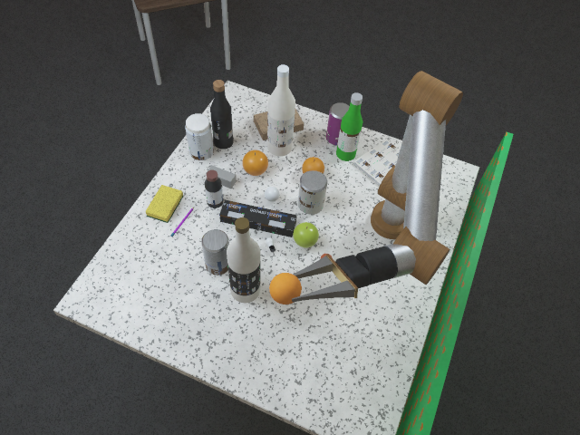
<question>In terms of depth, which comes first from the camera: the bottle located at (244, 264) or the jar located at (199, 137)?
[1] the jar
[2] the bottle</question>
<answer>2</answer>
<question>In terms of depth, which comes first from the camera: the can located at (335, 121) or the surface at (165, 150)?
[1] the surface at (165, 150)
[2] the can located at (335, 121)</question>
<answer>2</answer>
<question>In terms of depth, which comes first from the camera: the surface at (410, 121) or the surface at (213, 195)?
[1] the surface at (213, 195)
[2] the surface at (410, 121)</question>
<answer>2</answer>
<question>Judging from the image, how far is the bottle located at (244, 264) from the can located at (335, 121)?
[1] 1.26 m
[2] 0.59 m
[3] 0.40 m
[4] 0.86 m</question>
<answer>2</answer>
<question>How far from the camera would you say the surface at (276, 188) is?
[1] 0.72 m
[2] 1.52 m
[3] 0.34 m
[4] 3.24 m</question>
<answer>2</answer>
